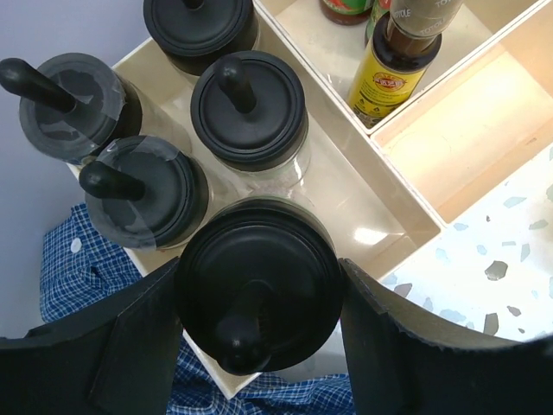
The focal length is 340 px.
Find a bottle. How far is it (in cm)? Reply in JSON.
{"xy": [392, 68], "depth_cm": 18.0}
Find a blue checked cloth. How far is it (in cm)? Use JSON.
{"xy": [85, 268], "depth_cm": 27.0}
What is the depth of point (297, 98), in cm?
17.5
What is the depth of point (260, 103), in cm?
17.4
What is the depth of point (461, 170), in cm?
27.1
